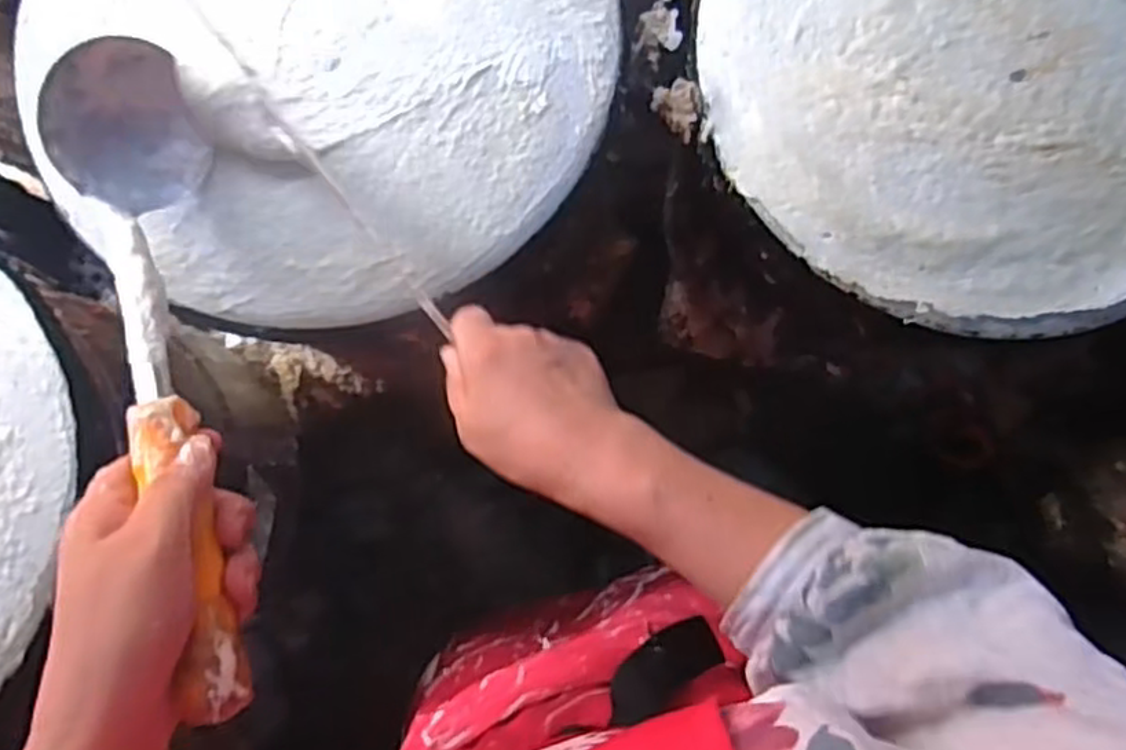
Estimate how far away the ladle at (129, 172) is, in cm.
42.0
